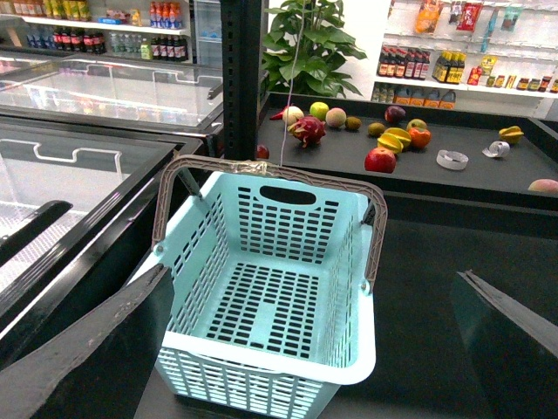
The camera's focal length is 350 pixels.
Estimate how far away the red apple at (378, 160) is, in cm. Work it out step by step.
Physical size ≈ 9.4 cm
Edge pixels: (364, 160), (395, 160)
Apparent size = 395 − 364 = 31 px
Depth = focal length × physical size / apparent size = 350 × 9.4 / 31 = 106.1 cm
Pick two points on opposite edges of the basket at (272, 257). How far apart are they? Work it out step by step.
Physical size ≈ 28.6 cm
Edge pixels: (141, 265), (372, 309)
Apparent size = √((372 − 141)² + (309 − 265)²) = 235 px
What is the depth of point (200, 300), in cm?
58.7
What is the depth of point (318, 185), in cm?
41.3
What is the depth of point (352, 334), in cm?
39.5
